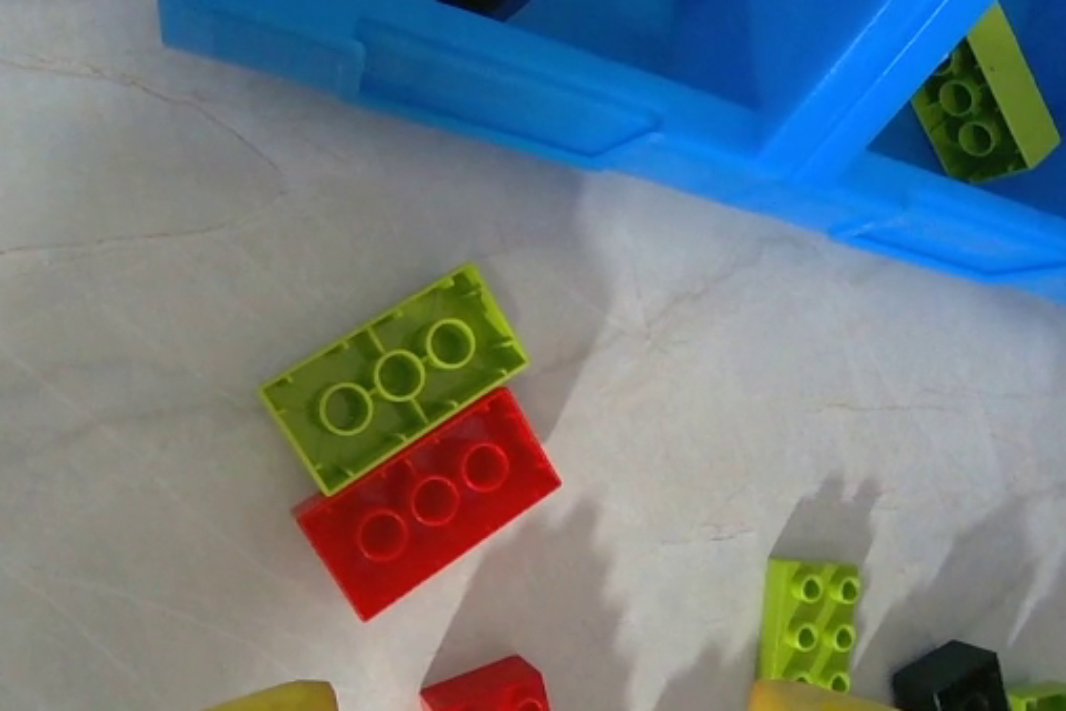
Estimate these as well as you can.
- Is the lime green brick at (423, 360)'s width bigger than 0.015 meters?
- yes
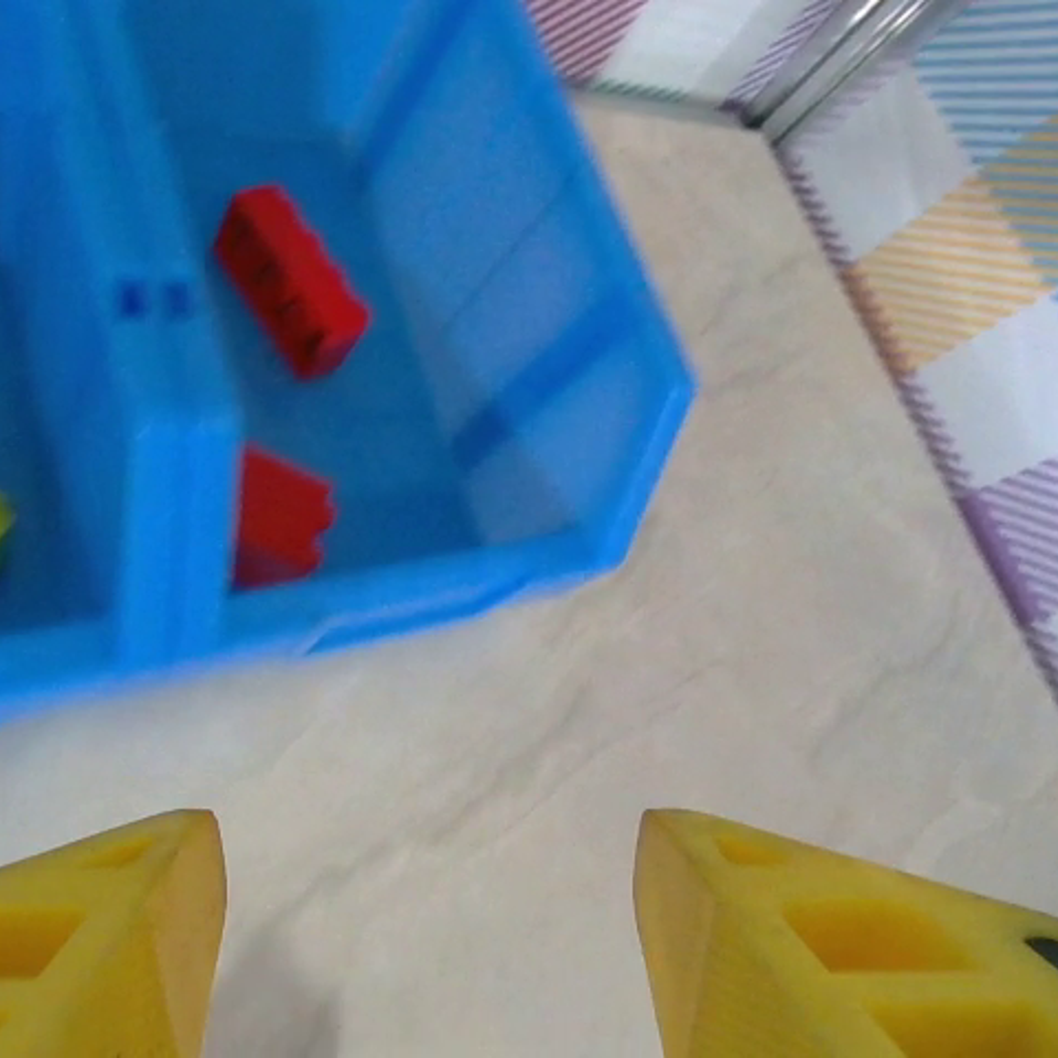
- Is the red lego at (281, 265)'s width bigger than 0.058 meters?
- no
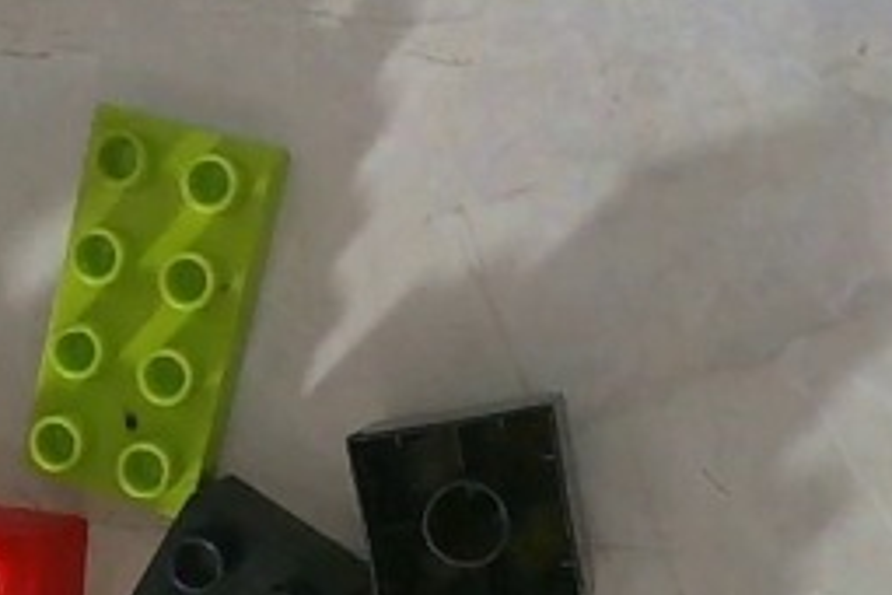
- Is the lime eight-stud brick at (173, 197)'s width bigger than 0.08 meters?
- no
